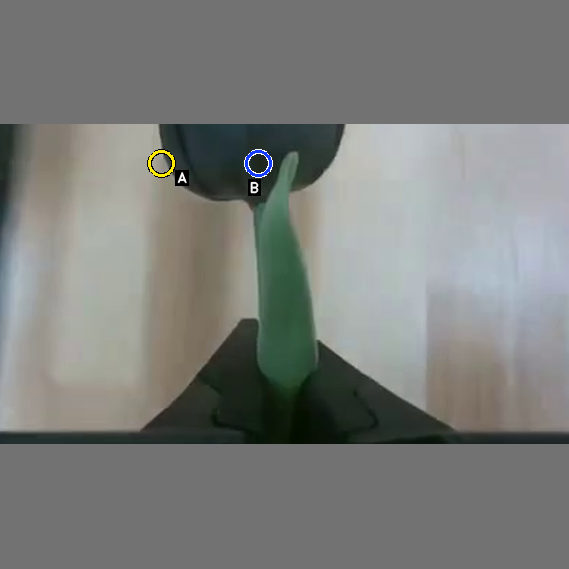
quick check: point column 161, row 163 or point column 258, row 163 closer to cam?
Point column 258, row 163.

